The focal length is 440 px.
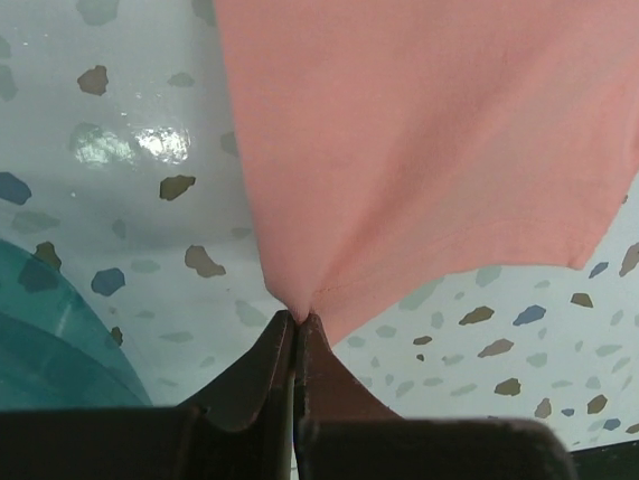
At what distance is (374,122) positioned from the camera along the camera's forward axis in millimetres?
168

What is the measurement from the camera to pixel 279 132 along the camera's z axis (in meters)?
0.16

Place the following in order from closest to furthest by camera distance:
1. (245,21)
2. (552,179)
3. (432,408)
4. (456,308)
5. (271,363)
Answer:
(271,363)
(245,21)
(552,179)
(456,308)
(432,408)

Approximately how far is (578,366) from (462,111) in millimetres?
189

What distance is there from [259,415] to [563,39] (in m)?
0.17

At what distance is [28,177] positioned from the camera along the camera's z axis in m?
0.16

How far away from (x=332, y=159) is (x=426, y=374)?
141 millimetres

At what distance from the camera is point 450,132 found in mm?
173

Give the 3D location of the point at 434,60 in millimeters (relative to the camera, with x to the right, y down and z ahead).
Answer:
(42, -66, 161)

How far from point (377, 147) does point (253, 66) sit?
5.5 centimetres

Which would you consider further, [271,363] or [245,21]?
[245,21]

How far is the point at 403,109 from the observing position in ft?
0.55

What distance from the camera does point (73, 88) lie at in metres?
0.15

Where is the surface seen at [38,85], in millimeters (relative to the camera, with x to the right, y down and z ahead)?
(-93, -51, 145)

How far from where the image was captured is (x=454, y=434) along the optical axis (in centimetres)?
3.2

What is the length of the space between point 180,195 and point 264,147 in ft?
0.13

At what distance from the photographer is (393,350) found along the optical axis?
0.759 feet

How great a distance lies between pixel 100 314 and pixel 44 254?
3.5 centimetres

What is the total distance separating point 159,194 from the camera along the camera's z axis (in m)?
0.17

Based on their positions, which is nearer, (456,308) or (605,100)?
(605,100)

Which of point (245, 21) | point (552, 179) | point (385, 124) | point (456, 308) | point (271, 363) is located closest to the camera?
point (271, 363)

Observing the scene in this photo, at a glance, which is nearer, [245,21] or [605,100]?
[245,21]

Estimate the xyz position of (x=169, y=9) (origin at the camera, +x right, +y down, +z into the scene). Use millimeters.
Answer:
(-48, -74, 140)
